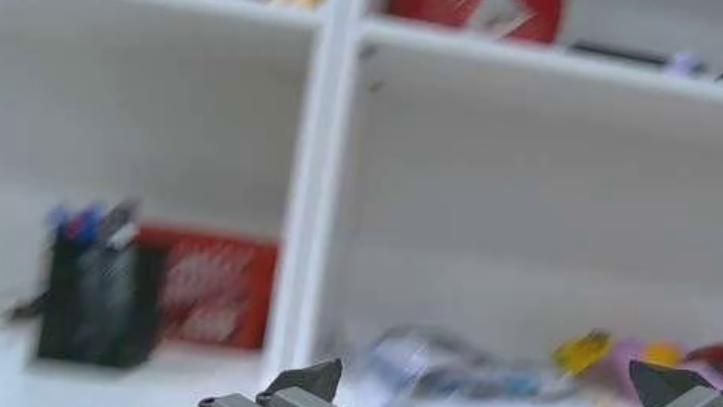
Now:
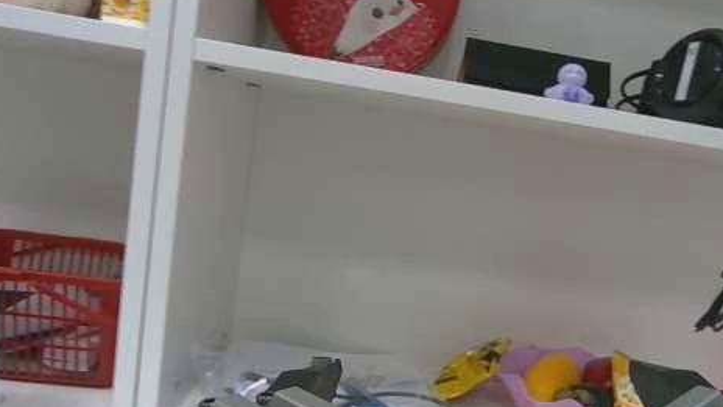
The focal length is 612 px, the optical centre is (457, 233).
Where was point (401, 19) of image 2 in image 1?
[514, 25]
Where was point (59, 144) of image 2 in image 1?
[195, 143]
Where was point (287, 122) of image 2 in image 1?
[401, 124]
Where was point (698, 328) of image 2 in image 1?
out of view
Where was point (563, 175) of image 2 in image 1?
[655, 174]
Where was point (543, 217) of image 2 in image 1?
[637, 214]
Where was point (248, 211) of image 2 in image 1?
[362, 206]
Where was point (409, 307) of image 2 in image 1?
[511, 301]
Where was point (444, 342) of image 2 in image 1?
[545, 335]
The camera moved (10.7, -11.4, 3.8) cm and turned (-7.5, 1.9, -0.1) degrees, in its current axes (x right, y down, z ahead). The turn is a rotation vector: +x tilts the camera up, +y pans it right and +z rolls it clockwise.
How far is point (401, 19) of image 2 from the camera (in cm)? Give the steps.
Match in image 1: (514, 25)
Lens distortion: small
Corrected for the turn = (514, 25) rotated by (7.5, -1.9, 0.1) degrees = (497, -68)
Disparity in x = 497 - 401 = 96 px
Pixels from centre = 497 - 457 = 40 px
Depth = (focal length * move right - pixels from centre * move ahead) / disparity = (612 * 10.7 - 40 * 3.8) / 96 = (6548.4 - 152) / 96 = 6396.4 / 96 = 66.6 cm
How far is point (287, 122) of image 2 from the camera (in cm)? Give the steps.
Match in image 1: (401, 124)
Lens distortion: small
Corrected for the turn = (401, 124) rotated by (7.5, -1.9, 0.1) degrees = (379, 38)
Disparity in x = 379 - 287 = 92 px
Pixels from centre = 379 - 457 = -78 px
Depth = (focal length * move right - pixels from centre * move ahead) / disparity = (612 * 10.7 - (-78) * 3.8) / 92 = (6548.4 - (-296.4)) / 92 = 6844.8 / 92 = 74.4 cm
